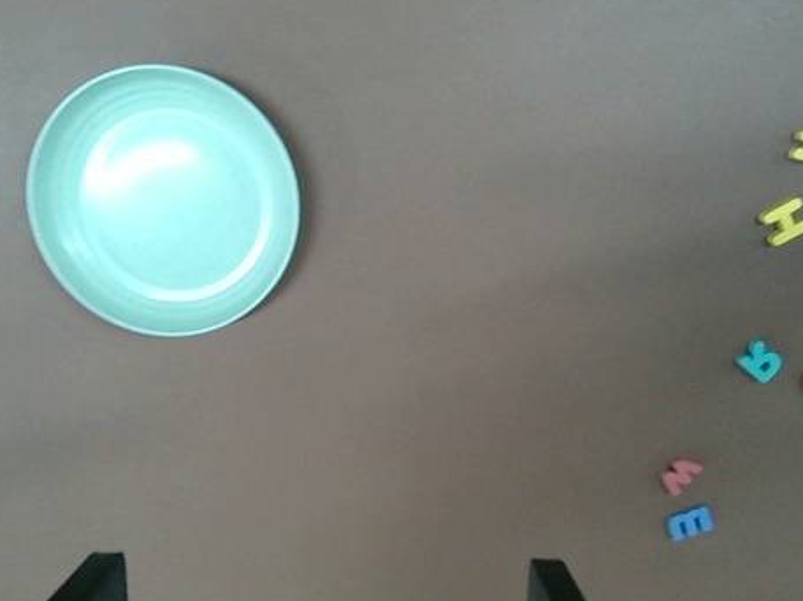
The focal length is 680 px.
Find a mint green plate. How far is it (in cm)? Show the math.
Pixel: (162, 181)
Endpoints: (27, 200), (299, 200)
Size in the image = 299 - 27 = 272 px
Physical size ≈ 20.2 cm
Distance = focal length × physical size / size in the image = 680 × 20.2 / 272 = 50.5 cm
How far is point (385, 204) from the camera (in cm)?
53.7
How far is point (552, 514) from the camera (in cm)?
62.1
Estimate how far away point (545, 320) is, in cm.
57.0
